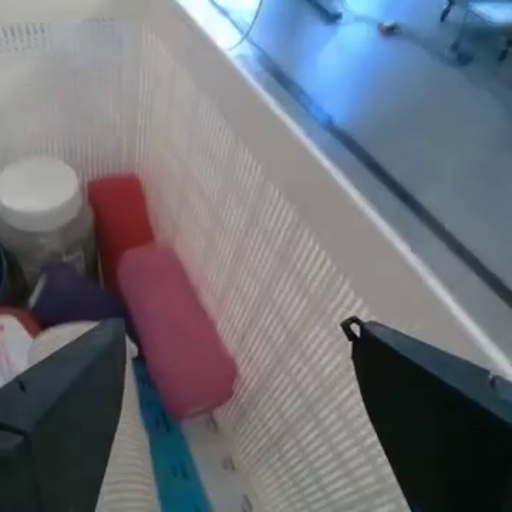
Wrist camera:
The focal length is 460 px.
(1) In a per-half count of items, which half's total, left or right, does the red tube located at x=118, y=214 not add to?
Solution: right
(2) To slide the red tube located at x=118, y=214 toward the white-capped bottle located at x=36, y=192, which way should I push it, right or left, from the camera's view?
Solution: left
(3) Which border of the frame, left or right, lies furthest from the pink tube located at x=172, y=334?
Solution: right
(4) Going from the top of the image toward the bottom, which do you get to later: the pink tube located at x=172, y=334 or the white-capped bottle located at x=36, y=192?
Solution: the pink tube
(5) To carry something from the pink tube located at x=172, y=334 over to the white-capped bottle located at x=36, y=192, which direction in the camera image does the arm travel, left or right?
Solution: left
(6) Scanning this photo from top to bottom, which of the pink tube located at x=172, y=334 or the red tube located at x=118, y=214 do you reach last?
Solution: the pink tube
